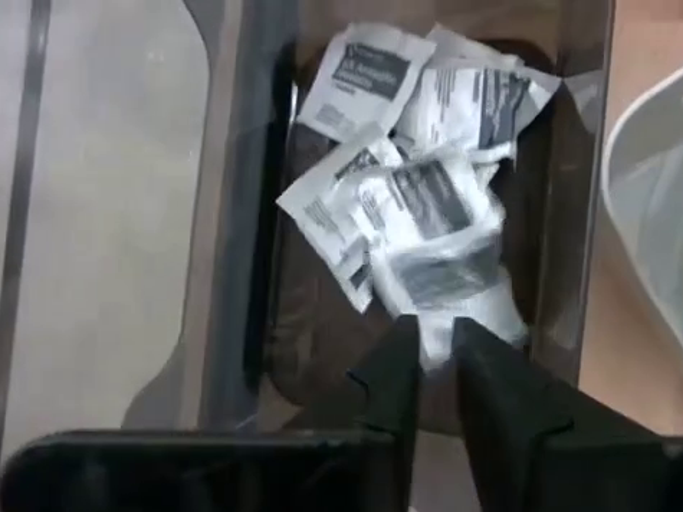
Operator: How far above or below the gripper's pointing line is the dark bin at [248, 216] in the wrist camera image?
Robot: 0.006 m up.
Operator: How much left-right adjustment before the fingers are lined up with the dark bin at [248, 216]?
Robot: 0.077 m to the left.
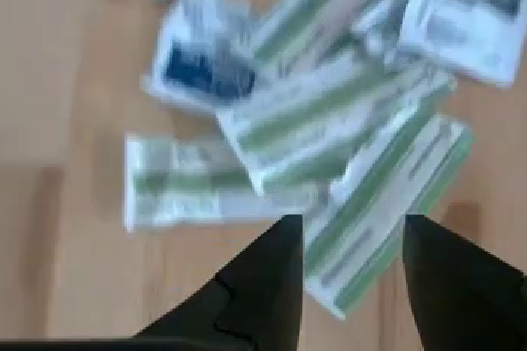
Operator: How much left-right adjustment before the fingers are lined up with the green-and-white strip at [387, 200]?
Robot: 0.019 m to the right.
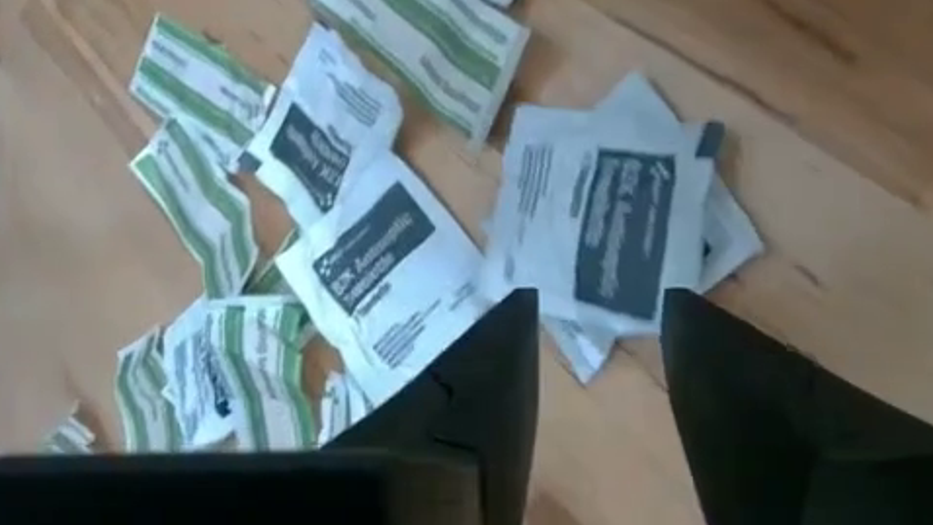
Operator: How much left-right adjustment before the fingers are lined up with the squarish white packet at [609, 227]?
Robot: 0.004 m to the right.
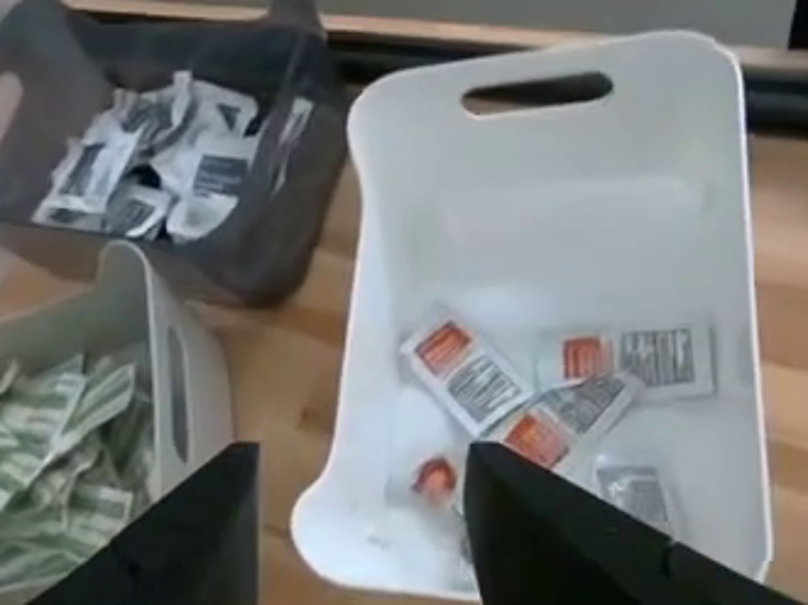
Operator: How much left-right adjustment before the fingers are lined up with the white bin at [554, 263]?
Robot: 0.099 m to the right.
